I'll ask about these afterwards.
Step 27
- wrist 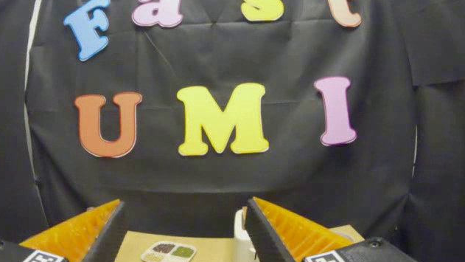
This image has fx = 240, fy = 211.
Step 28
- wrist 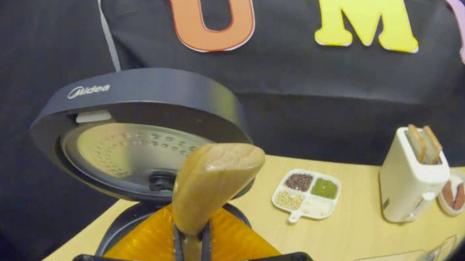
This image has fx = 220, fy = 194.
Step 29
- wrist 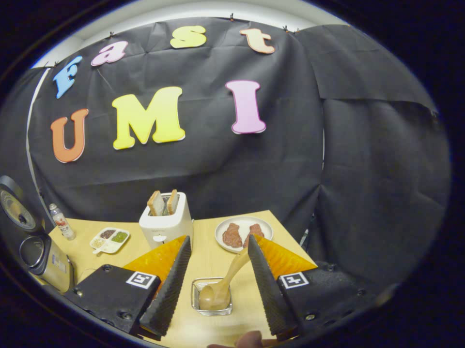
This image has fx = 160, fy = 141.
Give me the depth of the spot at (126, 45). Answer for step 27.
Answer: ~36 inches
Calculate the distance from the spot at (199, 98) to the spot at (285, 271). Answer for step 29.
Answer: ~30 inches
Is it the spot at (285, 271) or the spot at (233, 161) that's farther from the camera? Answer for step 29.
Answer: The spot at (233, 161)
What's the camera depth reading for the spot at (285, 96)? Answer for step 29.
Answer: ~28 inches
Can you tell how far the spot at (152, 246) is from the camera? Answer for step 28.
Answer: ~3 inches
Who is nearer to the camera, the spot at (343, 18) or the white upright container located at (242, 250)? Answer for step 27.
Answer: The white upright container located at (242, 250)
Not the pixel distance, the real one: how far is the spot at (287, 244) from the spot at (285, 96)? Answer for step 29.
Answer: ~31 inches
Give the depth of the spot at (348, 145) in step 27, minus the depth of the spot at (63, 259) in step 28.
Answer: 25 inches
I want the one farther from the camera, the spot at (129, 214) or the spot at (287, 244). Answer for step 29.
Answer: The spot at (129, 214)
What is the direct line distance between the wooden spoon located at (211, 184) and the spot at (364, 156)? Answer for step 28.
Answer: ~30 inches
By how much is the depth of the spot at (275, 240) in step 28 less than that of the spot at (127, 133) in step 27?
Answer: 20 inches
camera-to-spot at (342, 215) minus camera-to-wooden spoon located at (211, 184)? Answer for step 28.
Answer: ~14 inches
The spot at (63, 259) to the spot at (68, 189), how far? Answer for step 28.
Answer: ~26 inches
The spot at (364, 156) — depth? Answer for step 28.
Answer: ~26 inches
